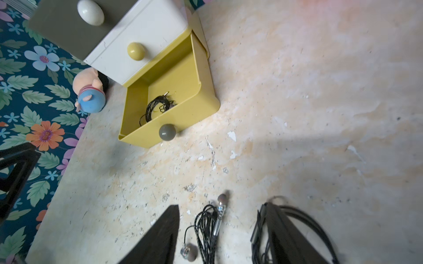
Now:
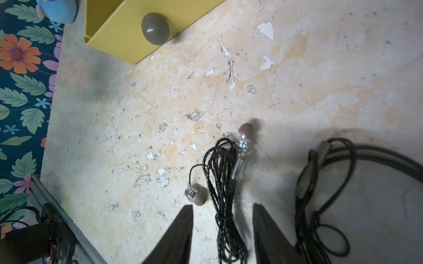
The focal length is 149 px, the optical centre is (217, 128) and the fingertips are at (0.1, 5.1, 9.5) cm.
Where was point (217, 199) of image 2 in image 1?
[203, 252]
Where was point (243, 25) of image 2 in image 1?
[219, 131]
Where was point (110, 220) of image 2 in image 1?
out of view
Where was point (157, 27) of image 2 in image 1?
[168, 132]
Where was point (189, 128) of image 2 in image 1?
[186, 197]
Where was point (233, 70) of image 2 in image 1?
[214, 157]
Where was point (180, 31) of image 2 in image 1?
[182, 129]
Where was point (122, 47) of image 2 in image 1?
[142, 140]
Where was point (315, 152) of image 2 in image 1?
[259, 212]
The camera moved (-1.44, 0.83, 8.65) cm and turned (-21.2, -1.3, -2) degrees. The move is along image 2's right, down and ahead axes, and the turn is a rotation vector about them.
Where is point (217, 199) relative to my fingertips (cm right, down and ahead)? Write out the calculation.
Same point in image 1: (203, 252)
Lens distortion: small, but non-square pixels can throw off triangulation
Depth by eye ≈ 12.6 cm
Right of the camera ≈ -0.1 cm
Down from the camera ≈ 5.6 cm
Offset = (right, down, depth) − fingertips = (-0.1, 5.6, 12.6) − (0.1, 5.1, 9.5) = (-0.2, 0.5, 3.1) cm
Would closing now pinch that exact spot? no
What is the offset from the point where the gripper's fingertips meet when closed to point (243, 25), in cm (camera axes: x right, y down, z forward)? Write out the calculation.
Same point in image 1: (219, 131)
Lens distortion: small, but non-square pixels can throw off triangulation
Depth by eye ≈ 14.0 cm
Right of the camera ≈ 2.4 cm
Down from the camera ≈ -9.1 cm
Offset = (right, down, depth) − fingertips = (2.4, -9.1, 14.0) − (0.1, 5.1, 9.5) = (2.3, -14.2, 4.5) cm
Would closing now pinch that exact spot? no
